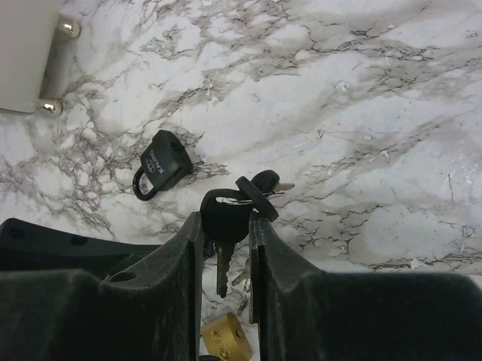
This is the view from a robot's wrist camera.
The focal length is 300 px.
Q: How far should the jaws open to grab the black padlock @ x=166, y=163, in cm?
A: 5.3
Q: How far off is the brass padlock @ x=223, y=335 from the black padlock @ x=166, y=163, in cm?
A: 18.8
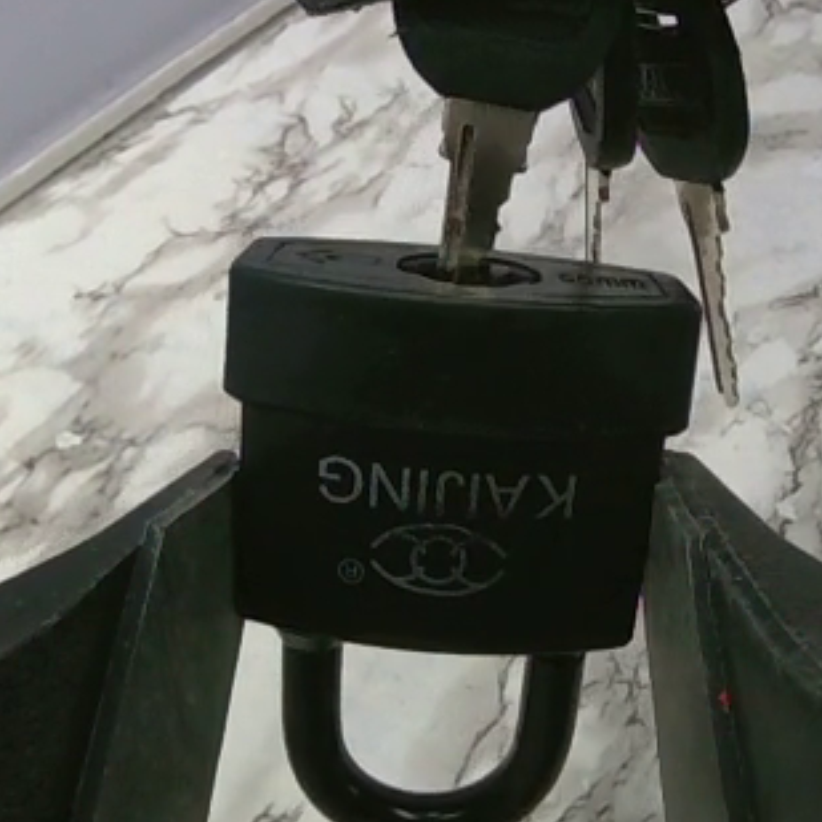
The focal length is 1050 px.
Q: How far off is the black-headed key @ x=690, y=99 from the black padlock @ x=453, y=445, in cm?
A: 5.6
